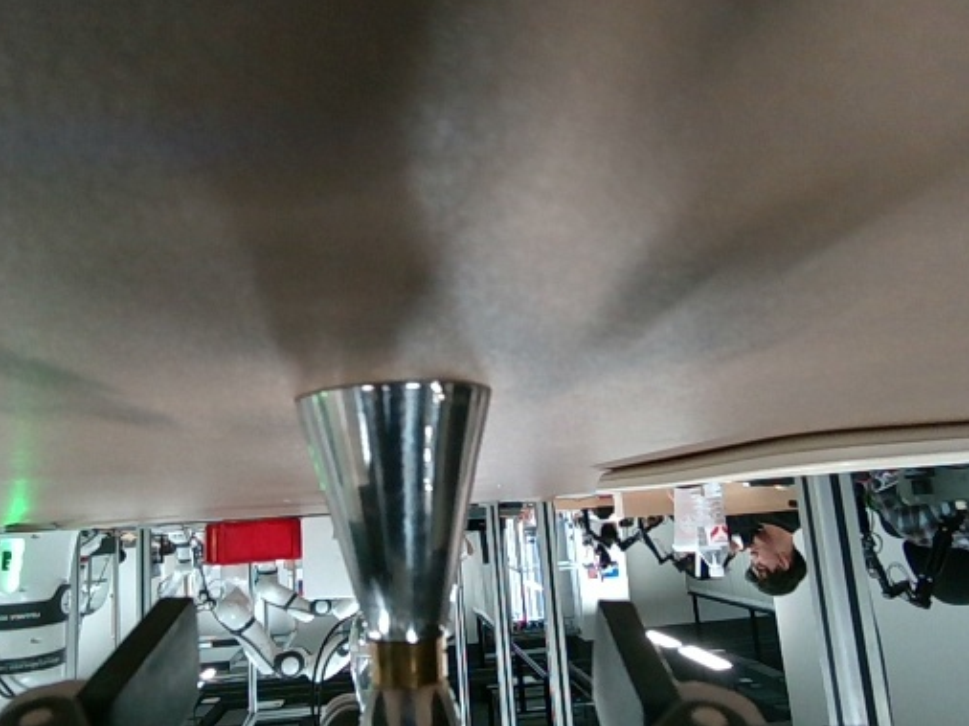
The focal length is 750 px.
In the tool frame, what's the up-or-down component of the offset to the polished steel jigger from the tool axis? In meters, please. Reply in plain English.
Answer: 0.050m up.
